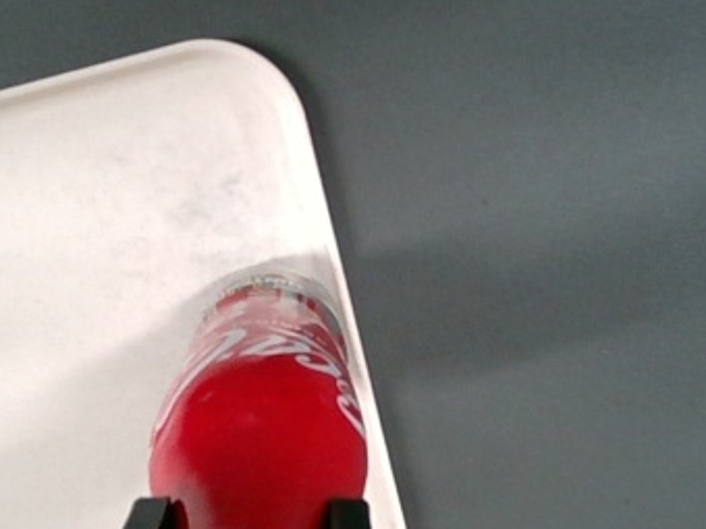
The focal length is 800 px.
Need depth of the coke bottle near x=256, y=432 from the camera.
I'd estimate 17 cm.

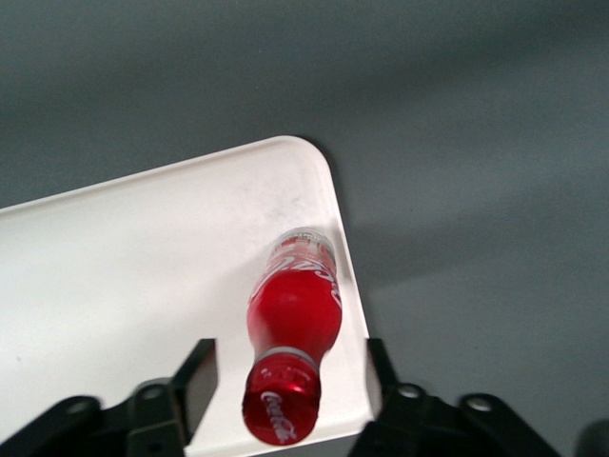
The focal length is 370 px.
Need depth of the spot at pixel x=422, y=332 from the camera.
I'd estimate 31 cm.

